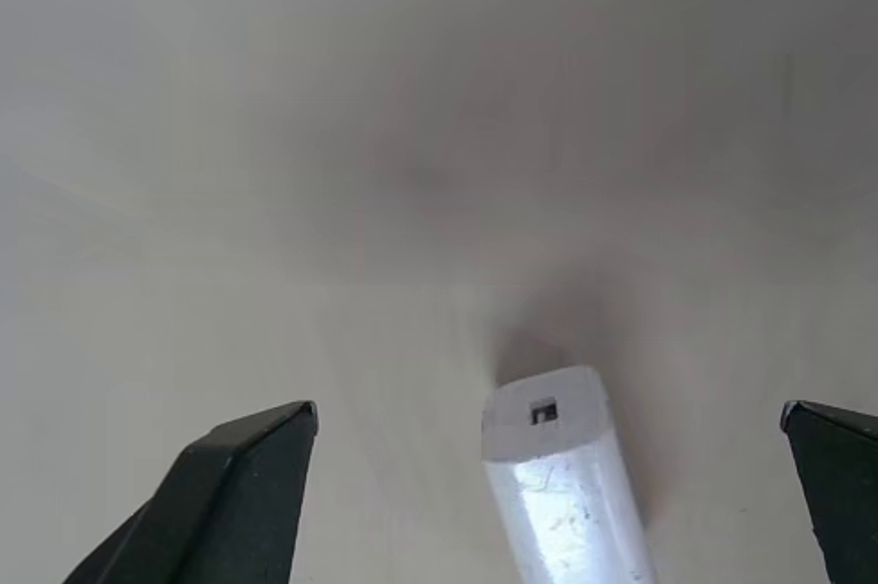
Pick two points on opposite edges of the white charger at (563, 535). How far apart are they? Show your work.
Actual size ≈ 2.3 cm
Opposite edges: (513, 549), (637, 516)
Size in the image = √((637 - 513)² + (549 - 516)²) = 128 px
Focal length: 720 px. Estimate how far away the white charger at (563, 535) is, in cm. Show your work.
Depth = focal length · actual size / size in the image = 720 · 2.3 / 128 = 12.9 cm
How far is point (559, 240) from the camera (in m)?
0.136
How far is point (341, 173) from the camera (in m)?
0.133
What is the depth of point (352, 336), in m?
0.143
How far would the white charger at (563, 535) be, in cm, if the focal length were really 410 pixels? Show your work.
Depth = focal length · actual size / size in the image = 410 · 2.3 / 128 = 7.4 cm
